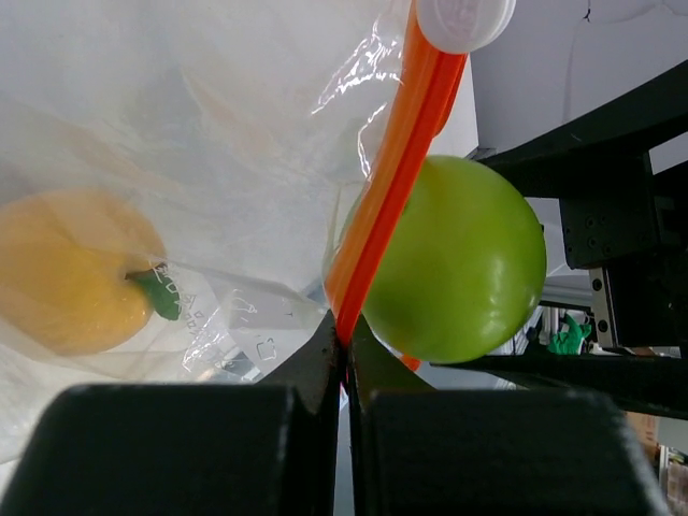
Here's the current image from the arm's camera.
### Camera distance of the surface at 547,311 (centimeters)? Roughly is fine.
around 136 cm

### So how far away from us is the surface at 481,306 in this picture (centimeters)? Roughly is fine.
around 14 cm

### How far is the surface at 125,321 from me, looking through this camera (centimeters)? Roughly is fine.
around 27 cm

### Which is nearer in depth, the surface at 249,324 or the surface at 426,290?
the surface at 426,290

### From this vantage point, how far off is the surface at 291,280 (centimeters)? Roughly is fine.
around 39 cm

